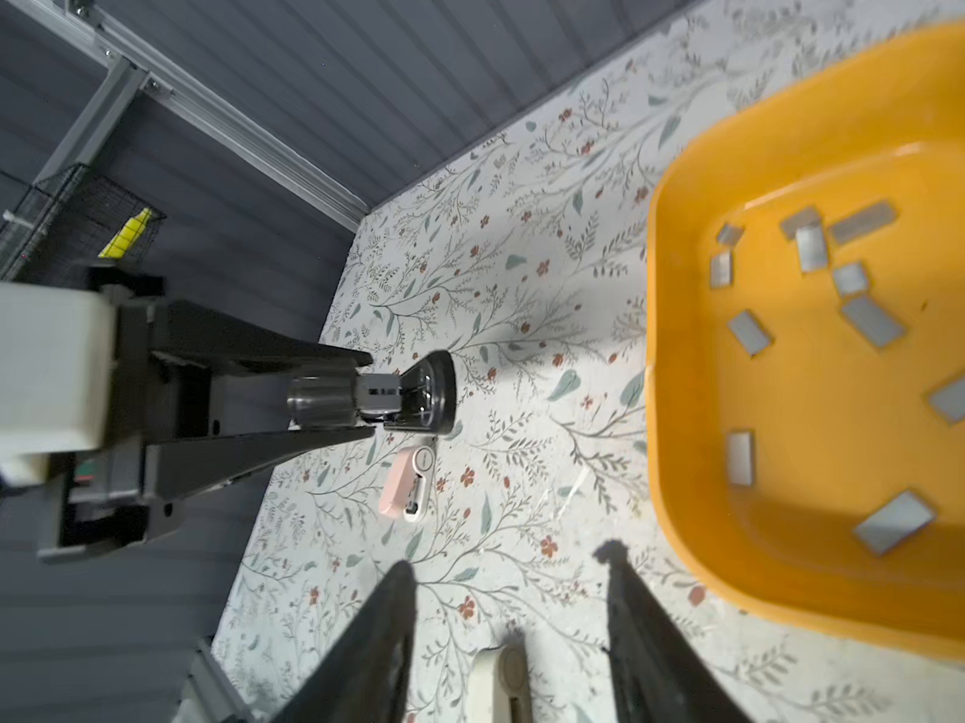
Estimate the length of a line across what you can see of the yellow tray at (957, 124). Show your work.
Physical size ≈ 24.3 cm
Edges: (879, 46), (879, 643)
Size in pixels = 643 − 46 = 597 px
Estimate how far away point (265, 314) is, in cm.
71.8
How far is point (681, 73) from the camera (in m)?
0.372
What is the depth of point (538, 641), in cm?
27.2
